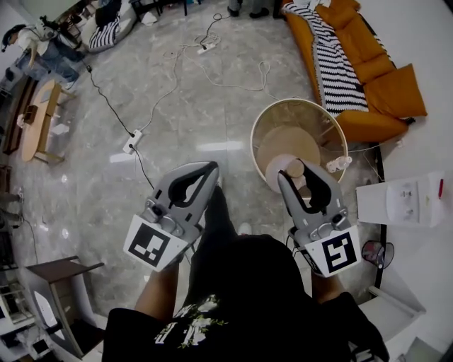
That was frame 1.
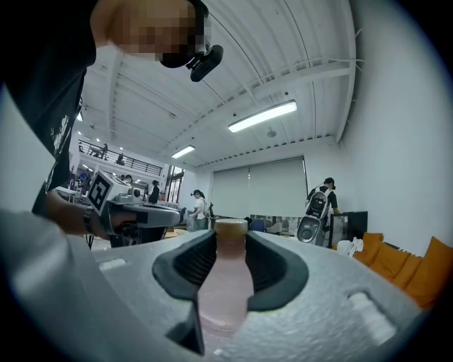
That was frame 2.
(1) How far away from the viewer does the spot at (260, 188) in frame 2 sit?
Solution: 11.7 ft
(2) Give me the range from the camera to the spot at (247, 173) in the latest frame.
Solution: 13.1 ft
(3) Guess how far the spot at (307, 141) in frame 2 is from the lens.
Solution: 8.6 ft
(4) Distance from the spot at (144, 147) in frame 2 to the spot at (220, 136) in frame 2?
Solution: 10.8 ft
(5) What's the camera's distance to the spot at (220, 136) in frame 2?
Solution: 9.6 ft
